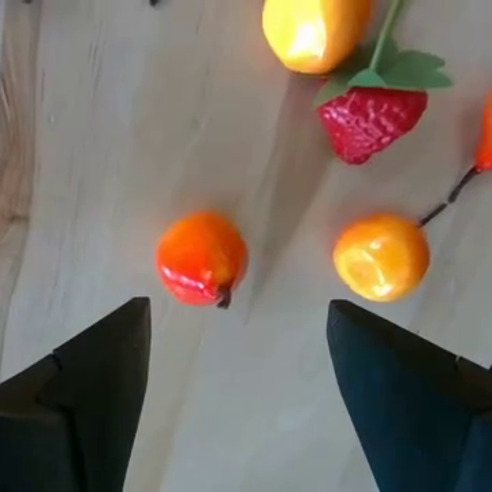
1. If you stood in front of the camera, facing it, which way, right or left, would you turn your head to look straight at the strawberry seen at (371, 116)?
left
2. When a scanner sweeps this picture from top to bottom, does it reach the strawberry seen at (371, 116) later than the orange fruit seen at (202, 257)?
no
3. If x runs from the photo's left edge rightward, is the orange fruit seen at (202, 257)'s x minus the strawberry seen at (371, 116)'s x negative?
yes
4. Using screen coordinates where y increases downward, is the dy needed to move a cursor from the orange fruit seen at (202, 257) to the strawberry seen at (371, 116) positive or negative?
negative
